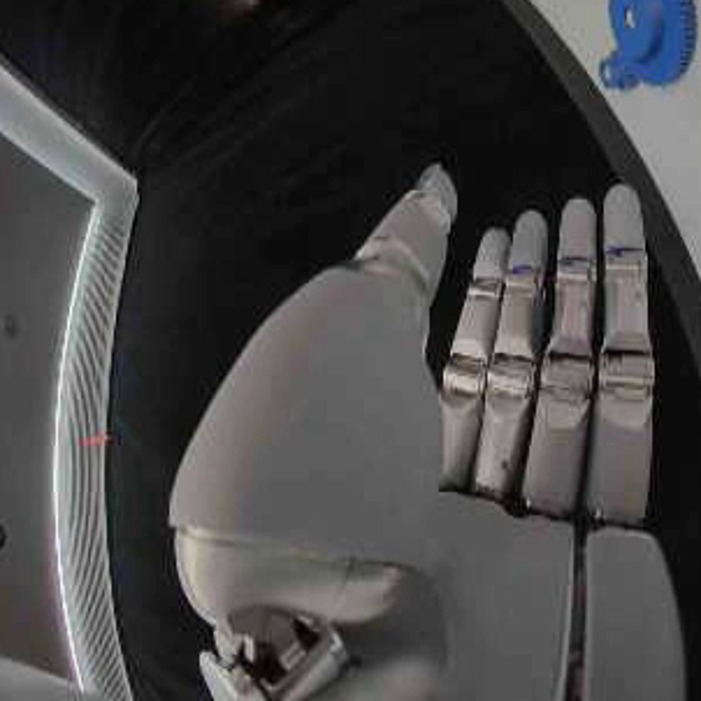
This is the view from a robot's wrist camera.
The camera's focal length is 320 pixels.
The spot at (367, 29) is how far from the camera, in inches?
Estimated at 37.9in.
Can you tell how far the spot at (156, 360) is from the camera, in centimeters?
Its depth is about 123.7cm.
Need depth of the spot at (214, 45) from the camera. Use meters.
1.140m, roughly.
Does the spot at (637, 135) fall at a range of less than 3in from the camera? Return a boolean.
False
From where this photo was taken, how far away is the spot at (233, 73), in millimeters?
Roughly 1287mm.
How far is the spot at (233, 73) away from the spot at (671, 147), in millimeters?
Around 1739mm.
